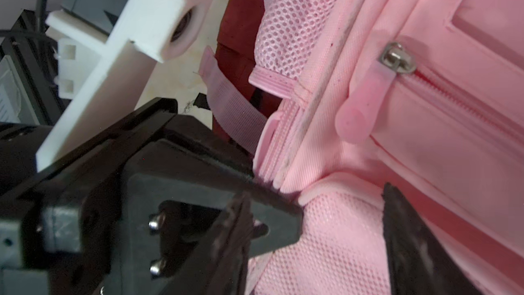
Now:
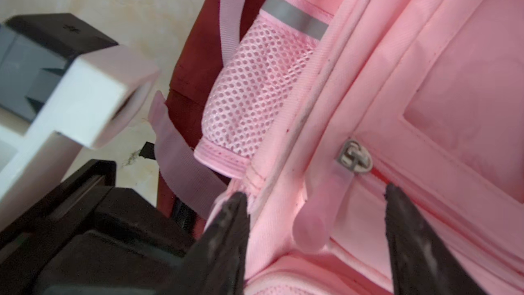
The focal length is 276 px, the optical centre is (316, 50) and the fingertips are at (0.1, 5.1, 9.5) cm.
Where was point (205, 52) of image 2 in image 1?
[247, 7]
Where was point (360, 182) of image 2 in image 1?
[403, 83]
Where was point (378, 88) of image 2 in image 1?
out of view
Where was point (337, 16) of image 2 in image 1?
out of view
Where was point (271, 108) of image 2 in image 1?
[315, 32]
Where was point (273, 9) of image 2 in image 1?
out of view
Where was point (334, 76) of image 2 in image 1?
out of view
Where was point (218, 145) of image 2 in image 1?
[269, 70]
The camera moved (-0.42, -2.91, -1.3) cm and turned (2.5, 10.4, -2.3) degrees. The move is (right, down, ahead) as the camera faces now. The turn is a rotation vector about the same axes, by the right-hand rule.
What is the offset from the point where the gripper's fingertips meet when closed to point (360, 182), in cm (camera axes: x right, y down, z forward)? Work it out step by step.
In image 1: (403, 83)
Lens distortion: small, but non-square pixels can throw off triangulation
Estimated depth ~ 11.3 cm
Right of the camera ~ 1.8 cm
Down from the camera ~ 5.1 cm
From the fingertips = (right, down, depth) - fingertips = (1.8, 5.1, 11.3) - (0.1, 5.1, 9.5) = (1.7, 0.0, 1.8) cm
If I closed now, would that point be between the fingertips? no
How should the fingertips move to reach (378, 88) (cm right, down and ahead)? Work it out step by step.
In image 1: out of view, so can't triangulate
Estimated depth ~ 12.5 cm
Right of the camera = (x - centre x) * depth / focal length = (378 - 316) * 12.5 / 276 = 2.8 cm
Down from the camera = (y - centre y) * depth / focal length = (88 - 50) * 12.5 / 276 = 1.7 cm
From the fingertips = (right, down, depth) - fingertips = (2.8, 1.7, 12.5) - (0.1, 5.1, 9.5) = (2.7, -3.4, 3.0) cm
If I closed now, would that point be between the fingertips? no
